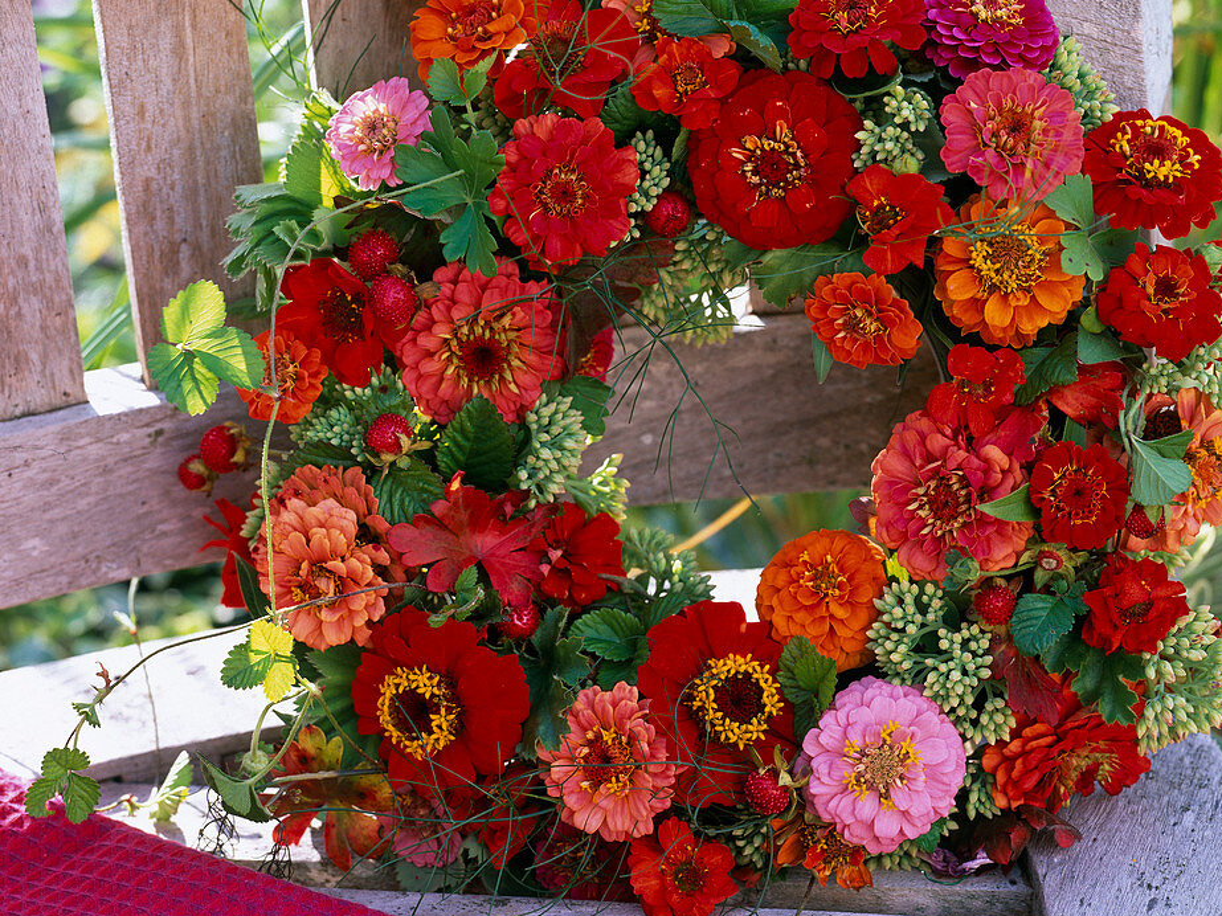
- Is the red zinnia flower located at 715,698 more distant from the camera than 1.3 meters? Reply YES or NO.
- NO
